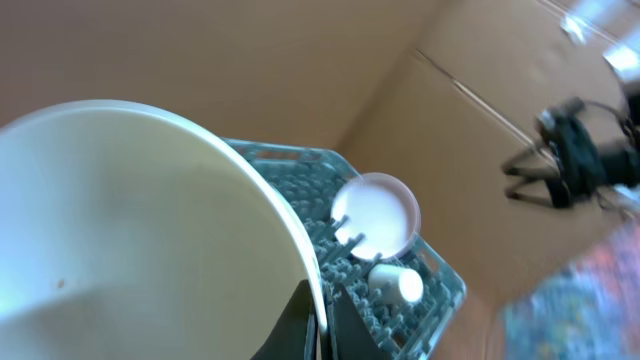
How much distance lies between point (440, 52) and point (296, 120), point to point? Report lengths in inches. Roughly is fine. The distance separating point (440, 52) and point (296, 120) is roughly 21 inches.
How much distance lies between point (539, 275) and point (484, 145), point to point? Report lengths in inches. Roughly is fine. The distance separating point (539, 275) and point (484, 145) is roughly 16 inches.
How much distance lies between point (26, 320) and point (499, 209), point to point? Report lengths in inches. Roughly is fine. The distance separating point (26, 320) and point (499, 209) is roughly 43 inches.
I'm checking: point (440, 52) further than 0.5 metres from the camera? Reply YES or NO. YES
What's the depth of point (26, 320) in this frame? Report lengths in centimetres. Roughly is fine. Point (26, 320) appears at a camera distance of 12 centimetres.
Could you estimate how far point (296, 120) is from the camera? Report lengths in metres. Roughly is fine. Along the camera's viewing axis, point (296, 120) is 0.93 metres out.
